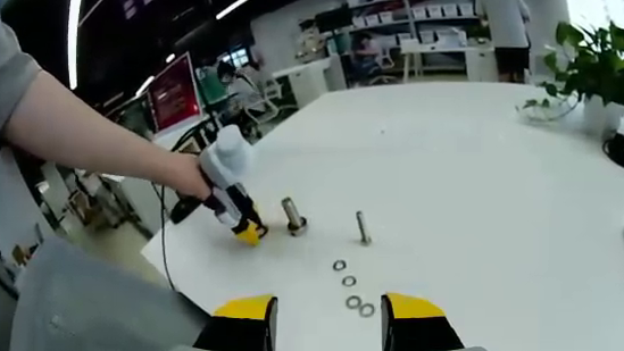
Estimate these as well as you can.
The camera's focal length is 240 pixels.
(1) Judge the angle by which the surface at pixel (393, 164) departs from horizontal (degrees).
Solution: 0
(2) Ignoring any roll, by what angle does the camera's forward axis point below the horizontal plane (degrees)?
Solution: 29
